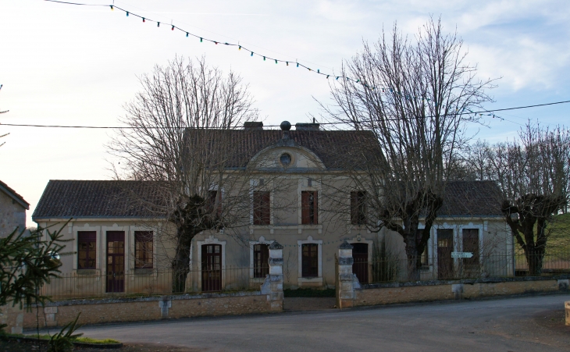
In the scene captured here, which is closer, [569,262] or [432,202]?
[432,202]

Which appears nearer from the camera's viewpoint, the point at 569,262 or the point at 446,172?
the point at 446,172

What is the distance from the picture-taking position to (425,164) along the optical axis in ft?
64.6

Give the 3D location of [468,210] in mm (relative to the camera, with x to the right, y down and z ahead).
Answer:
(8503, 1589, 26016)

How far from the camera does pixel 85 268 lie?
2478 cm

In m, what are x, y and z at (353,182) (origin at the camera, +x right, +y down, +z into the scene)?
(3.07, 0.28, 25.30)

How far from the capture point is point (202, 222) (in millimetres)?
20016

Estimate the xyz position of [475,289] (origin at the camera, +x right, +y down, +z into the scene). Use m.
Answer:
(6.83, 4.05, 20.12)

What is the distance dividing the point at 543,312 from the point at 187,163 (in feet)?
41.2

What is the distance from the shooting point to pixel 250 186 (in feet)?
77.8

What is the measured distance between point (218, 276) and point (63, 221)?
23.4 ft

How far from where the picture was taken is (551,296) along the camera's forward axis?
20.5m

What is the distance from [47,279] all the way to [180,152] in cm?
1404

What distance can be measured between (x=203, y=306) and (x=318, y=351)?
7.88m

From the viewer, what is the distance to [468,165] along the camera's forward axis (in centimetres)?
2353

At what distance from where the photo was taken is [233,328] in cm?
1431

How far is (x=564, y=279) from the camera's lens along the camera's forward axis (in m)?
21.5

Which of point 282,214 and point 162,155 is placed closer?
point 162,155

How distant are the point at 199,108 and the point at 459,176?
34.3ft

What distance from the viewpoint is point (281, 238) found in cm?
2545

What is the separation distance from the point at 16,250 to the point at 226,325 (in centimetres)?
944
